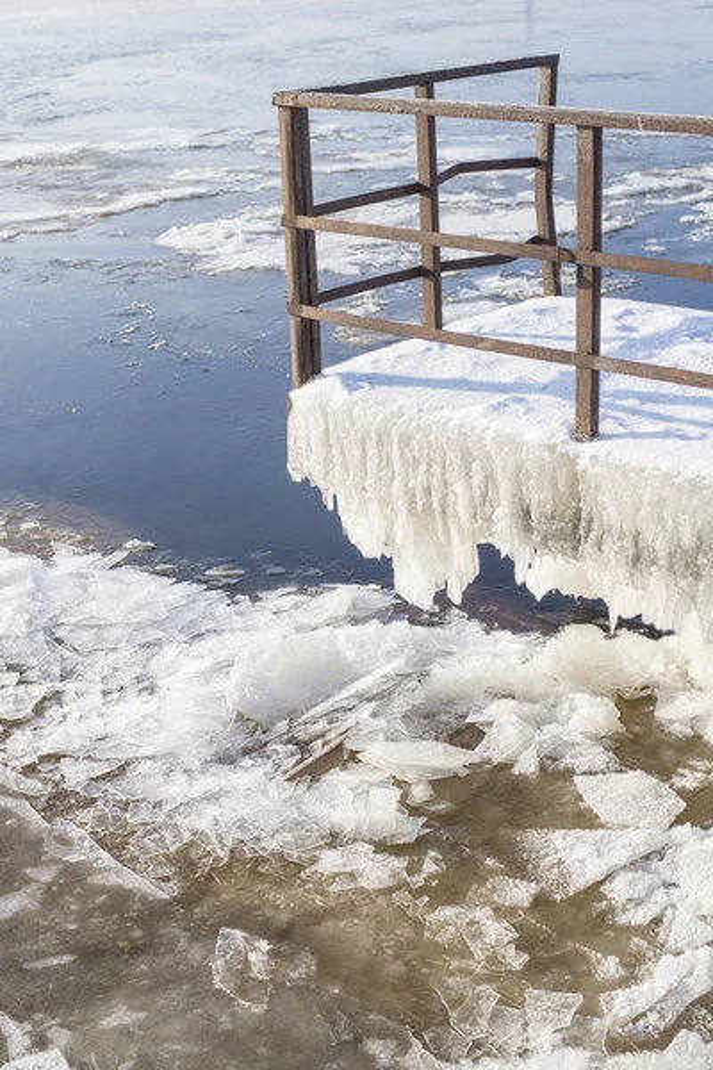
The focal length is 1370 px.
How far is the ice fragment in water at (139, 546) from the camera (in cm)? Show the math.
Edges: (124, 543), (154, 549)
Physical size ~ 18.1 cm
Size in the image = sqrt((154 - 124)**2 + (549 - 543)**2) = 31 px
Depth = focal length * physical size / size in the image = 1370 * 18.1 / 31 = 799.9 cm
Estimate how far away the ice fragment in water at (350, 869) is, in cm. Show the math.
Edges: (304, 871), (406, 871)
Physical size ~ 37.6 cm
Size in the image = 406 - 304 = 102 px
Depth = focal length * physical size / size in the image = 1370 * 37.6 / 102 = 505.0 cm
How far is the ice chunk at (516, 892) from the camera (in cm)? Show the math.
Edges: (487, 883), (539, 892)
Physical size ~ 18.7 cm
Size in the image = sqrt((539 - 487)**2 + (892 - 883)**2) = 53 px
Depth = focal length * physical size / size in the image = 1370 * 18.7 / 53 = 483.4 cm
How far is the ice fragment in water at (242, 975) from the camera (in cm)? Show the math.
Edges: (243, 931), (243, 1007)
Physical size ~ 25.4 cm
Size in the image = 1007 - 931 = 76 px
Depth = focal length * physical size / size in the image = 1370 * 25.4 / 76 = 457.9 cm
